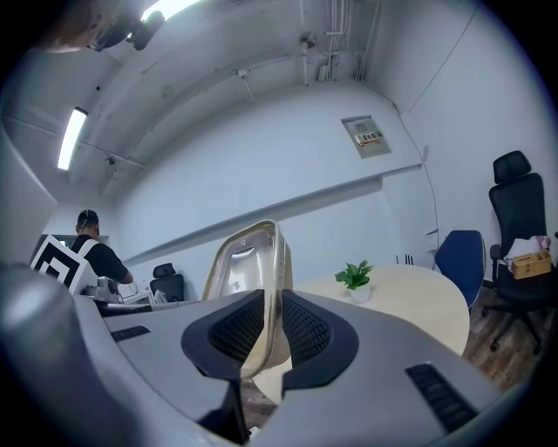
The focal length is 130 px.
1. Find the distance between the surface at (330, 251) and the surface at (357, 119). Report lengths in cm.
154.9 cm
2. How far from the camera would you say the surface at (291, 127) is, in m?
1.272 m
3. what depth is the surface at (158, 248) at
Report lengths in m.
1.589 m
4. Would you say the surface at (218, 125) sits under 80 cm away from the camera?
no
